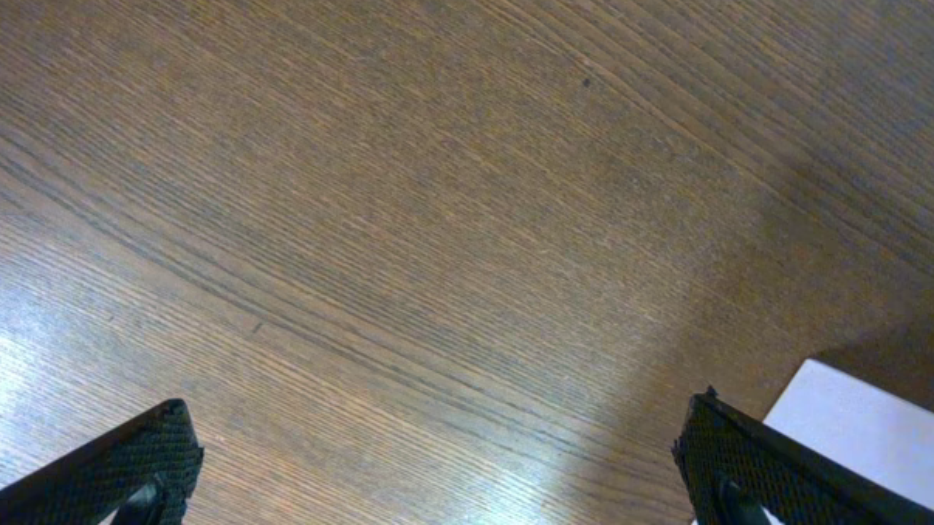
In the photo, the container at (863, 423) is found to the right of the gripper.
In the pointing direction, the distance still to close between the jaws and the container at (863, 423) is 8.4 centimeters.
